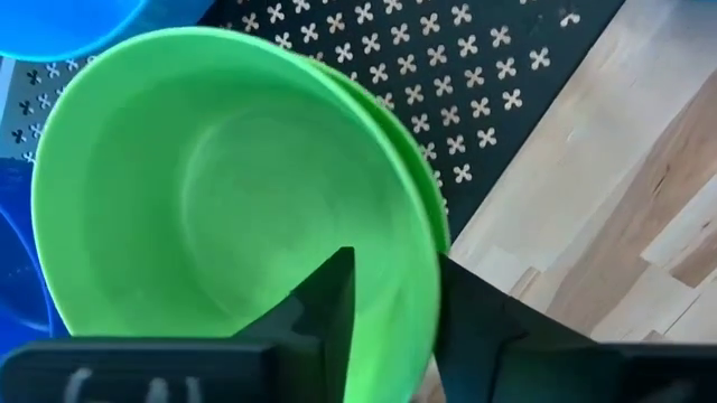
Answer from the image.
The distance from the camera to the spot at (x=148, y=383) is four centimetres.
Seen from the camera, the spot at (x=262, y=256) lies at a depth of fifteen centimetres.
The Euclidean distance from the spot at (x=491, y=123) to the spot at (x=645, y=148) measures eighteen centimetres.
